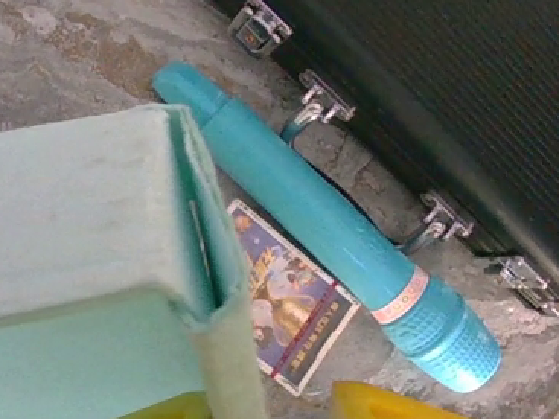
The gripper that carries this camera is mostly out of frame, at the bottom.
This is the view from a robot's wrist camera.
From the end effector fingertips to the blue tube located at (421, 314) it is 23 cm.
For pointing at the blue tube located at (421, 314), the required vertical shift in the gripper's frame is down.
